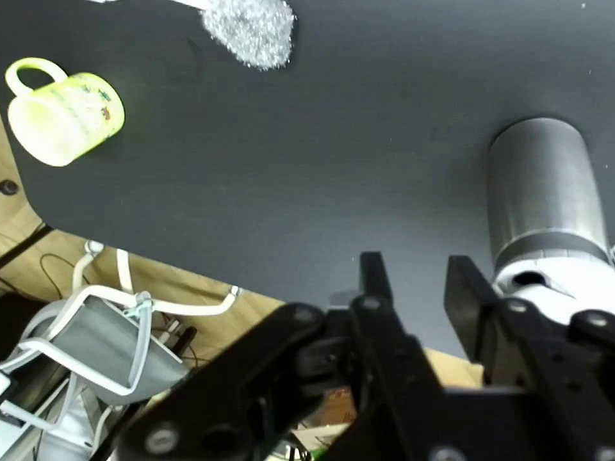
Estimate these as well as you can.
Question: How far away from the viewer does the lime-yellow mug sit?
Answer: 56.1 centimetres.

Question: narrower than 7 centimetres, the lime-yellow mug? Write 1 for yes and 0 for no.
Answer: 0

